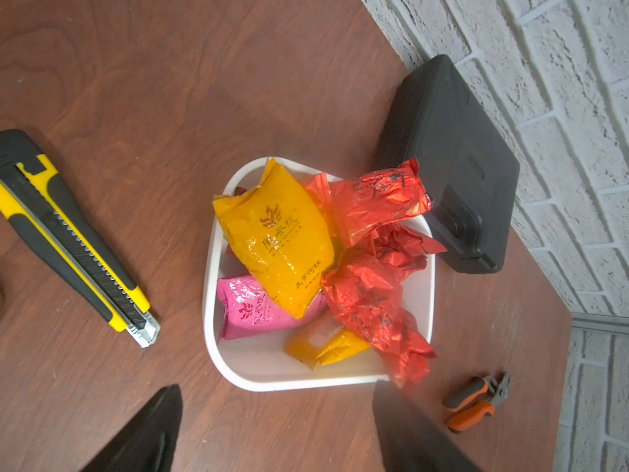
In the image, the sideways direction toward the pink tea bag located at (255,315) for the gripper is left.
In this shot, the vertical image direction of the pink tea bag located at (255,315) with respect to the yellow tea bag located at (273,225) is down.
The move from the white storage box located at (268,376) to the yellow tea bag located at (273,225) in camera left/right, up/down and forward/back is 0.5 centimeters right, 10.7 centimeters up and 2.2 centimeters back.
